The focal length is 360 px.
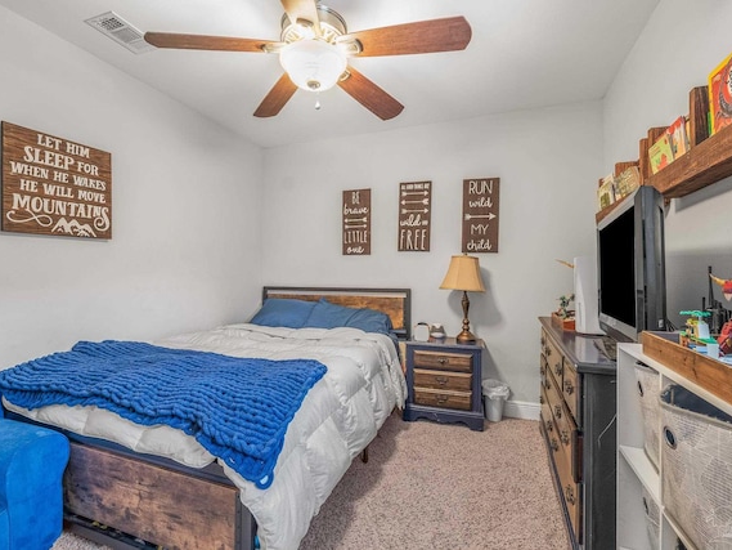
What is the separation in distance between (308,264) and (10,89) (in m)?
2.40

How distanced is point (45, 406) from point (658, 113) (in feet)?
10.4

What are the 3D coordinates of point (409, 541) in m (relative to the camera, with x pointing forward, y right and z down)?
(1.62, 0.20, 1.20)

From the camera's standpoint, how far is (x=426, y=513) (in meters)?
1.82

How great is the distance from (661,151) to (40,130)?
3.13m

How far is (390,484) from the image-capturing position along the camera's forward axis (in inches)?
80.8

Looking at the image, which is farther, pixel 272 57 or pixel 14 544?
pixel 272 57

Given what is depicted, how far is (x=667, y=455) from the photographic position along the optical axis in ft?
2.91

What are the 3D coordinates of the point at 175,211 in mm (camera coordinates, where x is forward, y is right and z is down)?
(2933, -1546, -513)

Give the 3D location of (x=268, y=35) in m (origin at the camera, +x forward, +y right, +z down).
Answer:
(2.05, -0.56, -1.36)

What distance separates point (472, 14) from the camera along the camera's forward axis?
1.90 m

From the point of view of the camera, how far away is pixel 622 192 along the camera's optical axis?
1910 millimetres

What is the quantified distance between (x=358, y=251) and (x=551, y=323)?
5.98 ft

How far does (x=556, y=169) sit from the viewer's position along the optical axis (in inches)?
117

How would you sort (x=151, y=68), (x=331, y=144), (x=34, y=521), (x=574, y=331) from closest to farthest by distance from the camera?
(x=34, y=521) → (x=574, y=331) → (x=151, y=68) → (x=331, y=144)

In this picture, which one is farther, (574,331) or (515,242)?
(515,242)

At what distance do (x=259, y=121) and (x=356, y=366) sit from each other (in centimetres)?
240

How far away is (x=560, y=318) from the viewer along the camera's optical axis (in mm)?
2238

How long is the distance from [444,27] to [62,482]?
2.48m

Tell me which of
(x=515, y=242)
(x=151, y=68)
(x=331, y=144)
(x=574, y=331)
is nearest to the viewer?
(x=574, y=331)

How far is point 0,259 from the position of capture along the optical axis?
190cm

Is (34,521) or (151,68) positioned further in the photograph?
(151,68)

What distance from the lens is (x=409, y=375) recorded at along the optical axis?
115 inches
